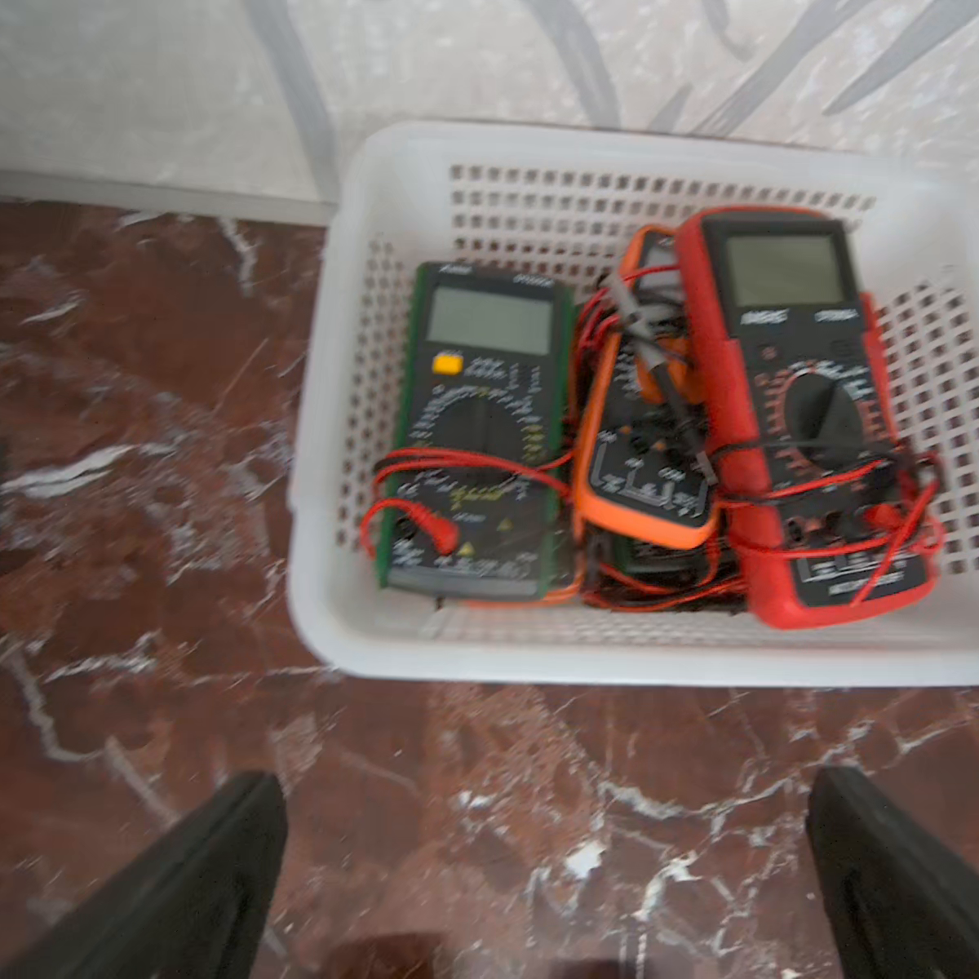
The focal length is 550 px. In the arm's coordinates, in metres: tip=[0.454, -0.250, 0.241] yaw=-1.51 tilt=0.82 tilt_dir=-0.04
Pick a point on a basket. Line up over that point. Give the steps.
Basket: pixel (688, 661)
Where the gripper would land: (501, 727)
Offset right in the image ~ 0.072 m
Offset up in the image ~ 0.028 m
Image right, in the arm's axes = (cos(yaw), sin(yaw)) = (cos(-1.51), sin(-1.51)) = (0.061, -0.998)
Image up, in the arm's axes = (-sin(yaw), cos(yaw)) = (0.998, 0.061)
Move = offset right * image right + offset up * image up = 0.072 * (0.061, -0.998) + 0.028 * (0.998, 0.061) = (0.032, -0.070) m
Goal = tip + move = (0.454, -0.250) + (0.032, -0.070) = (0.486, -0.320) m
Length of the move = sqrt(0.032**2 + (-0.070)**2) = 0.077 m
Already lined up (within 0.02 m)? 0.077 >= 0.02, so no
